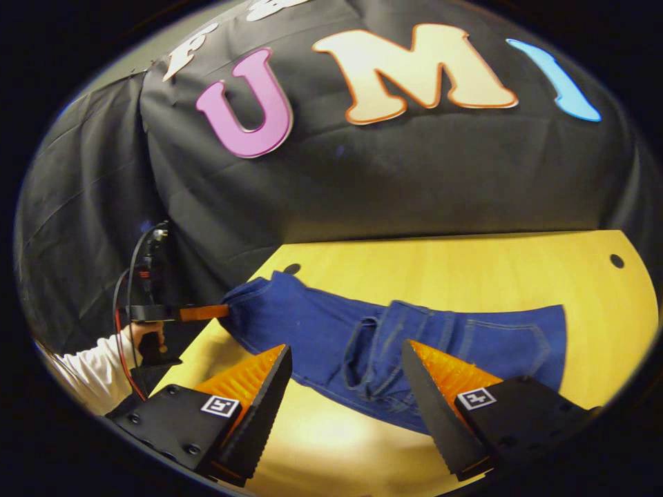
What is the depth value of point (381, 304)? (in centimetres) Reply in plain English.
Looking through the camera, point (381, 304) is about 44.2 cm away.

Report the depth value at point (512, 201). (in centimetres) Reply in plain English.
Relative to the camera, point (512, 201) sits at a depth of 37.9 cm.

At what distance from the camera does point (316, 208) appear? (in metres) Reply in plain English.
The z-distance from the camera to point (316, 208) is 0.595 m.

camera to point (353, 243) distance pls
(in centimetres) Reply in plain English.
From where the picture was taken, point (353, 243) is about 65.0 cm away.

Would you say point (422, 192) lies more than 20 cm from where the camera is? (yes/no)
yes

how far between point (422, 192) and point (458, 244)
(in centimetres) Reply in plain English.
Measured in 3D, the distance from point (422, 192) to point (458, 244) is 17.2 cm.

